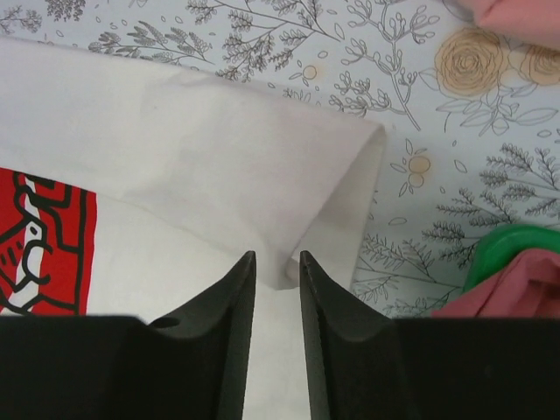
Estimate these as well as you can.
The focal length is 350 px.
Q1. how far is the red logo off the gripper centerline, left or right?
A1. It comes to 21.0 cm to the left.

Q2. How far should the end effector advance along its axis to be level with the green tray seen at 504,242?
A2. Close to 0.9 cm.

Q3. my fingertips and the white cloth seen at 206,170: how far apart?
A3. Close to 11.6 cm.

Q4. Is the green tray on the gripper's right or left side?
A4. I'm going with right.

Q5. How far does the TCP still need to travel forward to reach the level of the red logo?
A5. 11.5 cm.

